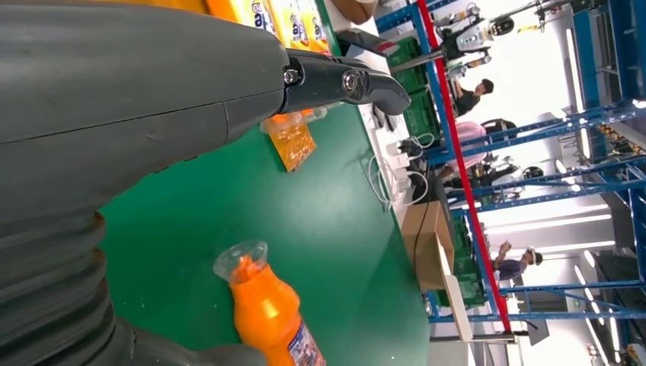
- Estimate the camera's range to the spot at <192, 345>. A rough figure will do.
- roughly 34 cm
